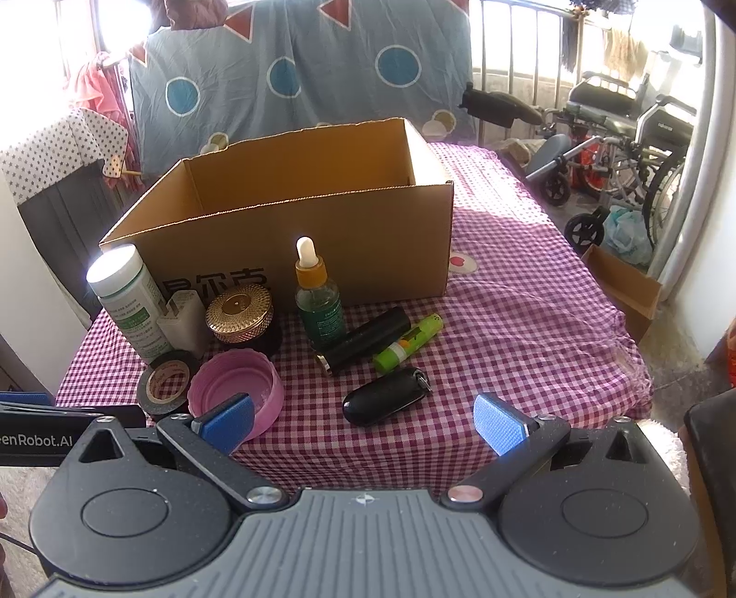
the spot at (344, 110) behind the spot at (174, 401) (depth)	1.126 m.
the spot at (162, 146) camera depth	1.358 m.
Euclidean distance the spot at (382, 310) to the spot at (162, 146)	1.706 m.
